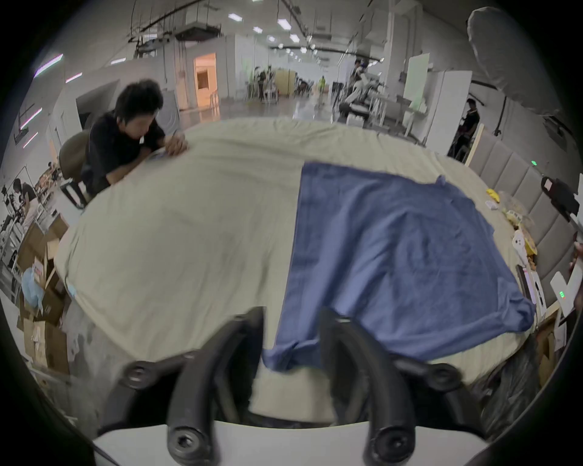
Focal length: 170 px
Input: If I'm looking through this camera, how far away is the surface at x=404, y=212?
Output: Approx. 32.7 centimeters
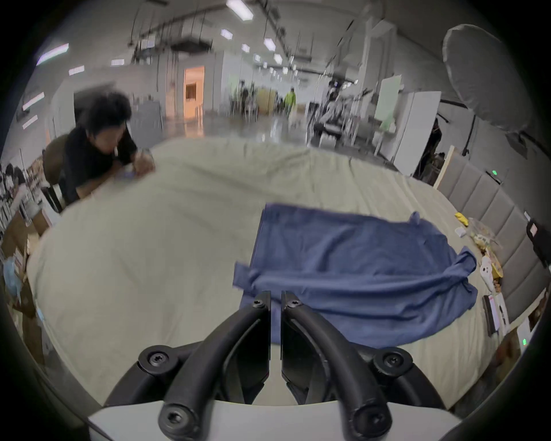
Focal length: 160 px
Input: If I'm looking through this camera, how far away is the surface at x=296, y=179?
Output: Approx. 52.0 centimeters
